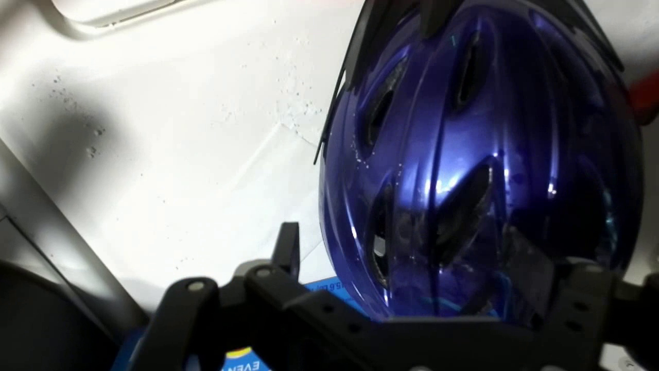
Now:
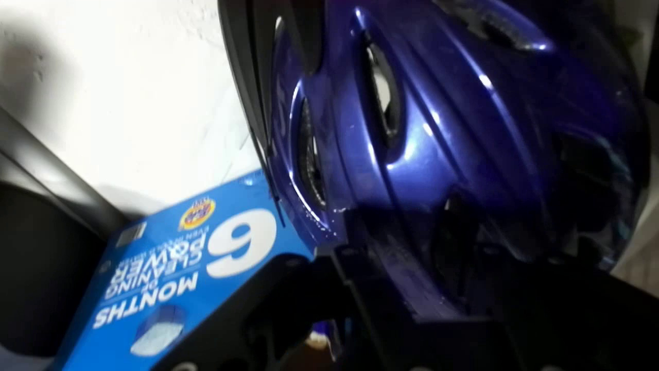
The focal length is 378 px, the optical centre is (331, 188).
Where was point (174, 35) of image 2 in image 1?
[267, 128]
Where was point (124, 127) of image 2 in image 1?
[177, 219]
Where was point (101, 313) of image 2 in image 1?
out of view
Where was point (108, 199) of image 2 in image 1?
[132, 295]
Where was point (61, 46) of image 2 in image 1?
[128, 123]
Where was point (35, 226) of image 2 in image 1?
[38, 331]
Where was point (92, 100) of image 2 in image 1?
[148, 186]
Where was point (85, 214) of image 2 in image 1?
[101, 310]
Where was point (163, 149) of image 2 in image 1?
[216, 248]
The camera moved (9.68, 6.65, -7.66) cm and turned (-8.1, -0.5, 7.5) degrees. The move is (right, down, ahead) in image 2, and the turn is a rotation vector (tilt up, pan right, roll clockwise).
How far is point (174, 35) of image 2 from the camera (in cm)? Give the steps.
Match in image 1: (267, 128)
Lens distortion: small
Corrected for the turn = (267, 128) rotated by (8.1, 0.5, -7.5) degrees = (257, 81)
Disparity in x = 257 - 174 = 83 px
Pixels from centre = 257 - 331 = -74 px
Depth = (focal length * move right - pixels from centre * move ahead) / disparity = (378 * 9.68 - (-74) * (-7.66)) / 83 = (3659.04 - 566.84) / 83 = 3092.2 / 83 = 37.3 cm
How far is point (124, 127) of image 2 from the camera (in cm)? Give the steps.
Match in image 1: (177, 219)
Lens distortion: small
Corrected for the turn = (177, 219) rotated by (8.1, 0.5, -7.5) degrees = (183, 185)
Disparity in x = 183 - 124 = 59 px
Pixels from centre = 183 - 331 = -148 px
Depth = (focal length * move right - pixels from centre * move ahead) / disparity = (378 * 9.68 - (-148) * (-7.66)) / 59 = (3659.04 - 1133.68) / 59 = 2525.36 / 59 = 42.8 cm
